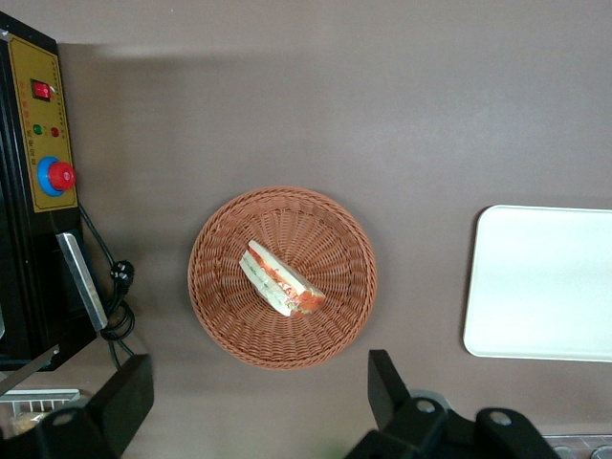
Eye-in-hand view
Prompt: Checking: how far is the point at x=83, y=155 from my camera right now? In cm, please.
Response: 60cm.

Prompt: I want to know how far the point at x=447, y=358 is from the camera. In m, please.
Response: 0.65m.

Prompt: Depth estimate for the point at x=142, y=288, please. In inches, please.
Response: 25in.

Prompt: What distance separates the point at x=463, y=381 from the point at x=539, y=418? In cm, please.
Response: 16cm.

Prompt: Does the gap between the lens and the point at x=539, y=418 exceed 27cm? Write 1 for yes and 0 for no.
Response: 1

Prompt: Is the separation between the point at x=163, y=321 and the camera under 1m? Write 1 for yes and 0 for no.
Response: 1

